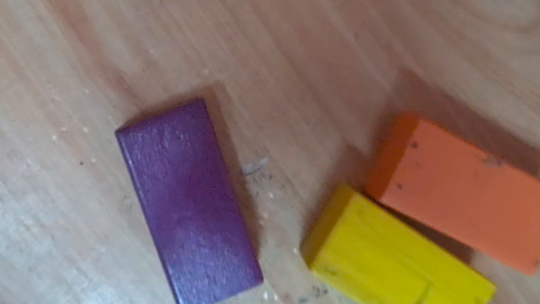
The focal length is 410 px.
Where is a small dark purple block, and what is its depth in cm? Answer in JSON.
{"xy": [169, 145], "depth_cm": 12.5}
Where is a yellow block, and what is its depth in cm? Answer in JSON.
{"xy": [366, 253], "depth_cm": 13.3}
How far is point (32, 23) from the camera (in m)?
0.134
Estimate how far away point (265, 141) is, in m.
0.142
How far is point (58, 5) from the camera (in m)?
0.134
